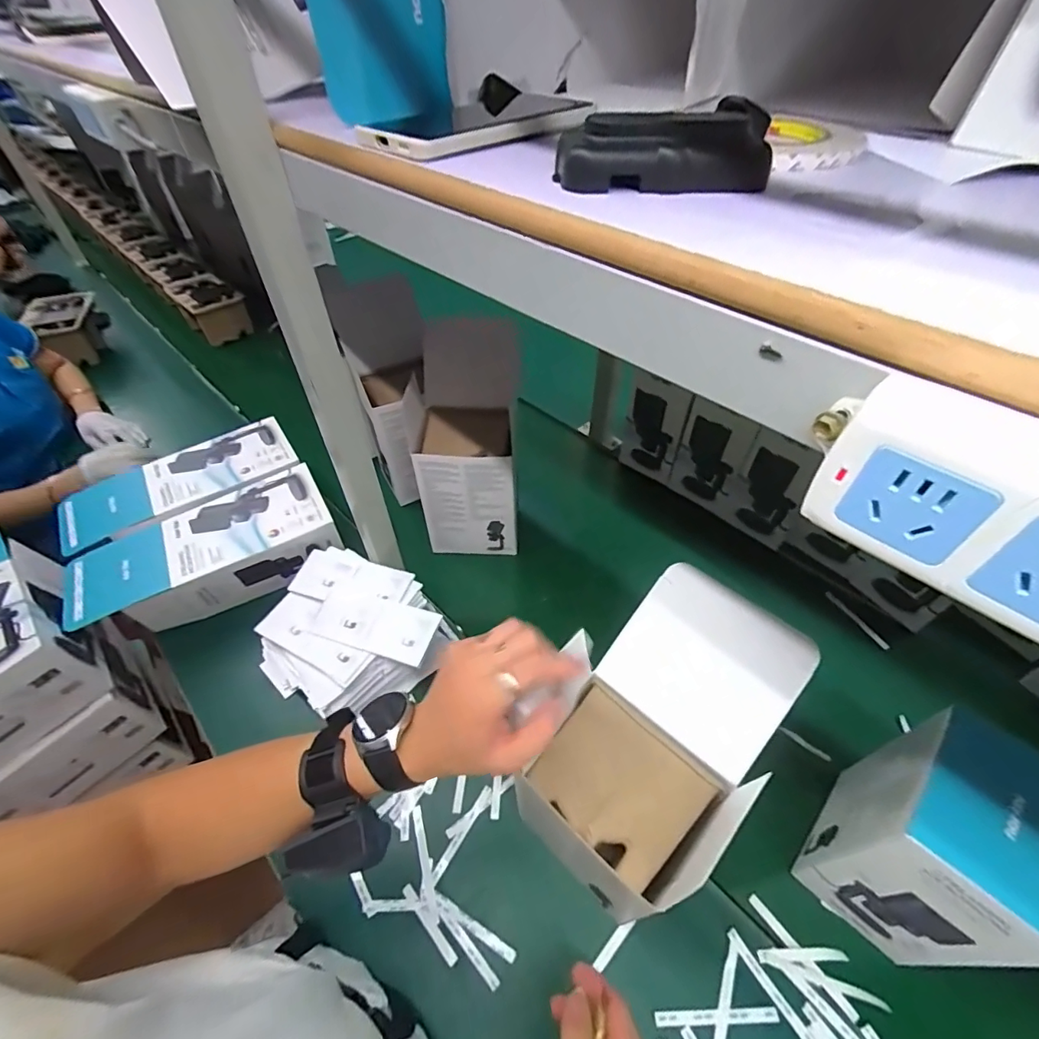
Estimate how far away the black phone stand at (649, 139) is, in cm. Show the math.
Opposite edges: (555, 153), (772, 149)
True size ~ 10.8 cm
Size in pixels = sqrt((772 - 555)**2 + (153 - 149)**2) = 217 px
Focal length ~ 490 px
Distance from the camera = focal length * true size / size in pixels = 490 * 10.8 / 217 = 24.4 cm
